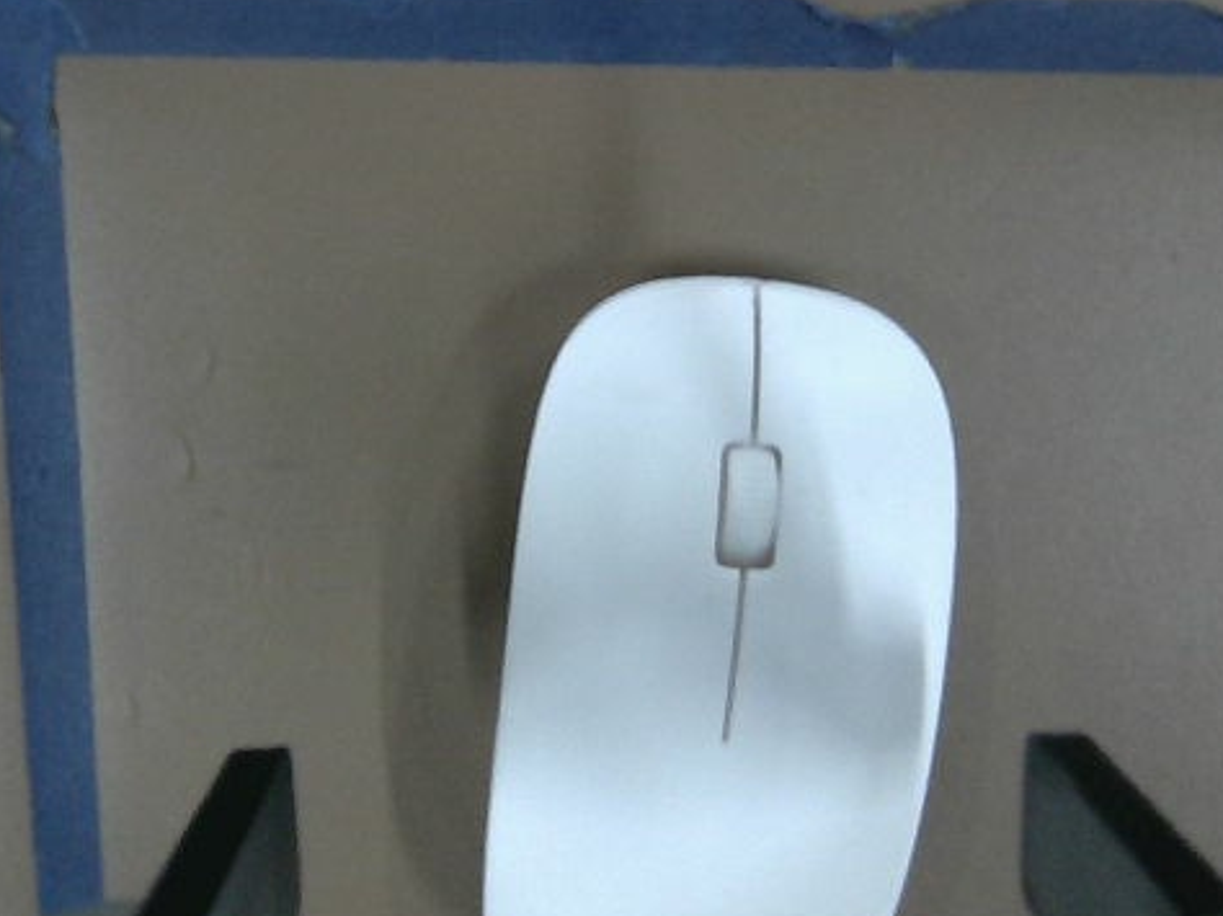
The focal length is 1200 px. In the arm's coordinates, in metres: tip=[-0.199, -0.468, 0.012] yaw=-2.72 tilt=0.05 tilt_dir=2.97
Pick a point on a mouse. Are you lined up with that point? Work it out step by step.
Mouse: pixel (723, 617)
Going straight down, the gripper lands at: (650, 767)
Offset right in the image ≈ 0.009 m
Offset up in the image ≈ 0.021 m
Image right, in the arm's axes = (cos(yaw), sin(yaw)) = (cos(-2.72), sin(-2.72)) = (-0.912, -0.409)
Image up, in the arm's axes = (-sin(yaw), cos(yaw)) = (0.409, -0.912)
Move = offset right * image right + offset up * image up = 0.009 * (-0.912, -0.409) + 0.021 * (0.409, -0.912) = (0.000, -0.023) m
Target = tip + move = (-0.199, -0.468) + (0.000, -0.023) = (-0.199, -0.491) m
Distance to move = sqrt(0.000^2 + (-0.023)^2) = 0.023 m
Lined up (within 0.02 m)? 0.023 >= 0.02, so no
